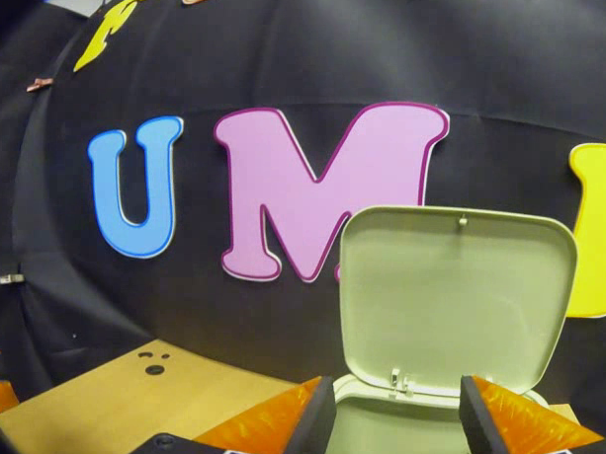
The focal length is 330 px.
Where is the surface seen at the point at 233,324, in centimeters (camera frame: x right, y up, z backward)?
(-15.3, -21.8, -61.5)

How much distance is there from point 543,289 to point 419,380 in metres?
0.15

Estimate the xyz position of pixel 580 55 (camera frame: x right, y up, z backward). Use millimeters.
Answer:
(342, 289, -241)

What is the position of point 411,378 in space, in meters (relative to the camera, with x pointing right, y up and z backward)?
(0.095, -0.164, -0.255)

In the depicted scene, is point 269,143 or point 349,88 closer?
point 349,88

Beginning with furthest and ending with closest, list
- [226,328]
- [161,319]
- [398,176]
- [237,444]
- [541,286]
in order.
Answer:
1. [161,319]
2. [226,328]
3. [398,176]
4. [541,286]
5. [237,444]

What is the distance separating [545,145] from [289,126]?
351 mm

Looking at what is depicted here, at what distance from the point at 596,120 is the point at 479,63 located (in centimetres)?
18.1

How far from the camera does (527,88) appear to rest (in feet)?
0.96

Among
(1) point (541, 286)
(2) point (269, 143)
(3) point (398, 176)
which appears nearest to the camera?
(1) point (541, 286)

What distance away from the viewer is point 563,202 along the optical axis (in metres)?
0.30

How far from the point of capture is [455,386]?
0.767ft

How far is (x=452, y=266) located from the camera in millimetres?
217

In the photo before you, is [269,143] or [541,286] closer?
[541,286]

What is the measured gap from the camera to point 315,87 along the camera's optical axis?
41.7 centimetres

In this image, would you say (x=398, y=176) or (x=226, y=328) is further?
(x=226, y=328)

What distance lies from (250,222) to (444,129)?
326 mm

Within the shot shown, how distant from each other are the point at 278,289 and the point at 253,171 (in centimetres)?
22.2

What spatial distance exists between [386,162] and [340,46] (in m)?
0.21

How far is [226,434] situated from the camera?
0.08m

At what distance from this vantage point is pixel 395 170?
0.39 metres

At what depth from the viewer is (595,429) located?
12.58 inches

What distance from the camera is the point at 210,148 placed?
1.660 ft
